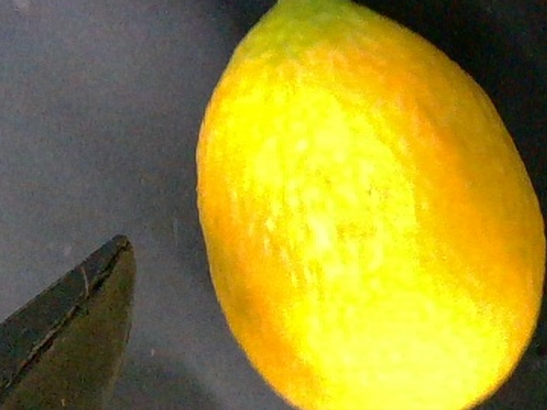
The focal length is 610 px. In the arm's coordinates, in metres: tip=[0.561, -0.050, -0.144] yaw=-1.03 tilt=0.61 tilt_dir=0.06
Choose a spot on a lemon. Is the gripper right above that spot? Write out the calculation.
Lemon: pixel (369, 210)
Going straight down, the gripper lands at: (379, 261)
Gap right in the image ≈ -0.005 m
Gap up in the image ≈ 0.010 m
Image right, in the arm's axes = (cos(yaw), sin(yaw)) = (cos(-1.03), sin(-1.03)) = (0.515, -0.857)
Image up, in the arm's axes = (-sin(yaw), cos(yaw)) = (0.857, 0.515)
Move = gap right × image right + gap up × image up = -0.005 × (0.515, -0.857) + 0.010 × (0.857, 0.515) = (0.006, 0.009) m
Goal = tip + move = (0.561, -0.050) + (0.006, 0.009) = (0.567, -0.041) m
Length of the move = √(0.006² + 0.009²) = 0.011 m
Lined up (within 0.02 m)? 0.011 < 0.02, so yes
